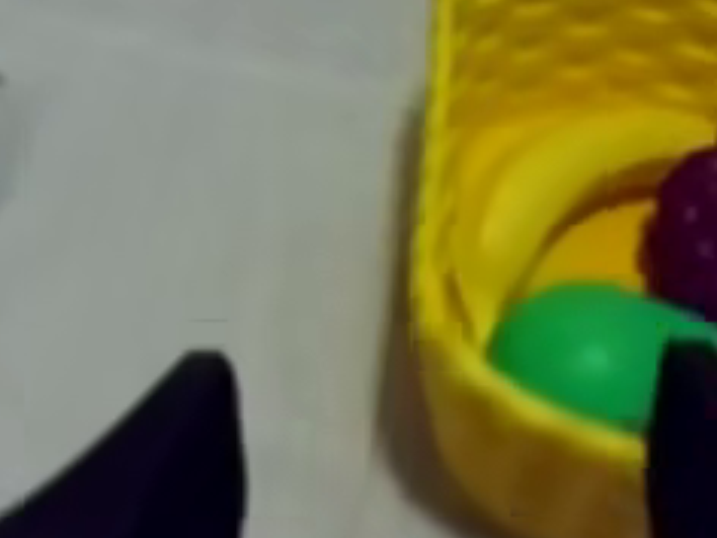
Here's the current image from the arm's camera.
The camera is 348 mm above the tabletop.
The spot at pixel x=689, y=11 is 67 mm above the tabletop.
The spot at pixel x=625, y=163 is 30 mm above the tabletop.
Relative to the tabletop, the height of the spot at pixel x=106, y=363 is 0 mm.
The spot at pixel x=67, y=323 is 0 mm above the tabletop.
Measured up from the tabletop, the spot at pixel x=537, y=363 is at 57 mm.
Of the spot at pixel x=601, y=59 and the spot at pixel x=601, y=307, the spot at pixel x=601, y=59 is lower.
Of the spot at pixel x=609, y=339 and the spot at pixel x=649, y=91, the spot at pixel x=609, y=339 is higher.
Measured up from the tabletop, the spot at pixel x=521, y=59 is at 45 mm.
